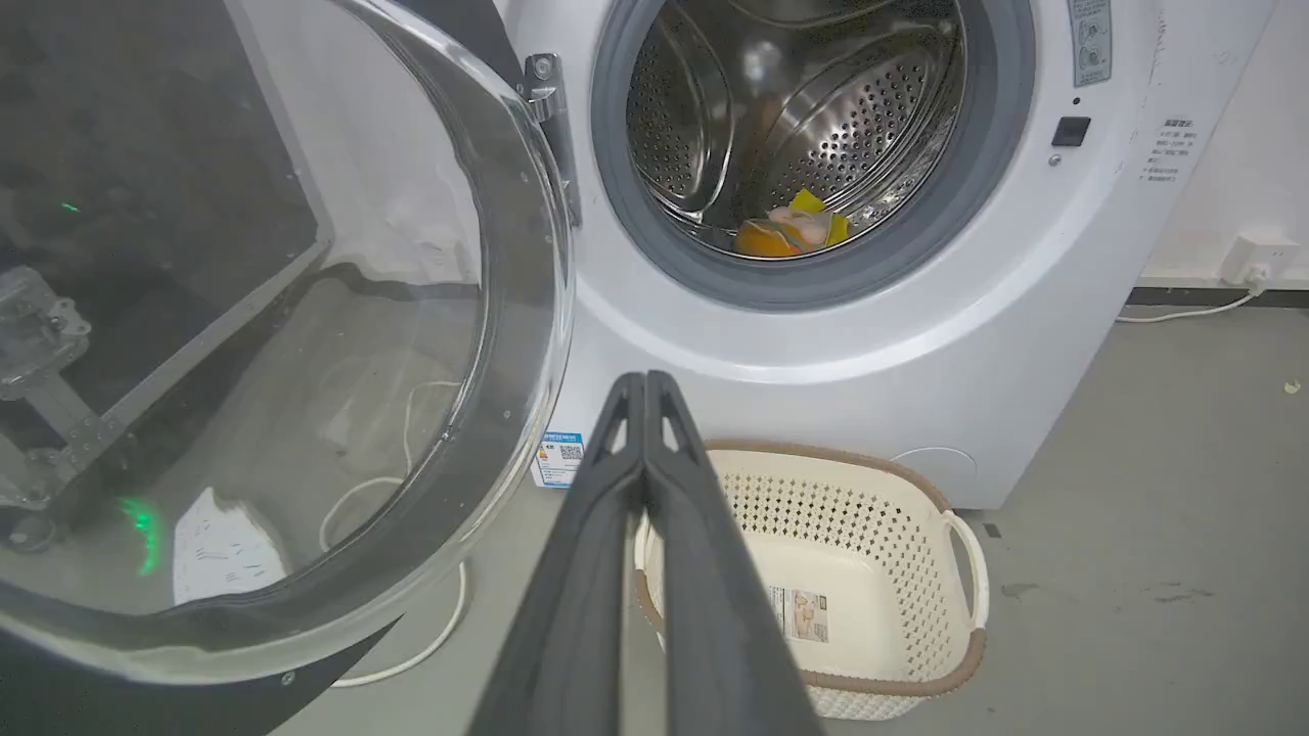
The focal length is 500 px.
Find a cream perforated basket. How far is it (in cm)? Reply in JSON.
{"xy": [847, 522], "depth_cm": 60.7}
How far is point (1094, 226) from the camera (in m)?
0.401
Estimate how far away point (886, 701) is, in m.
0.409
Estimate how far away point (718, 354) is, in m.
0.547
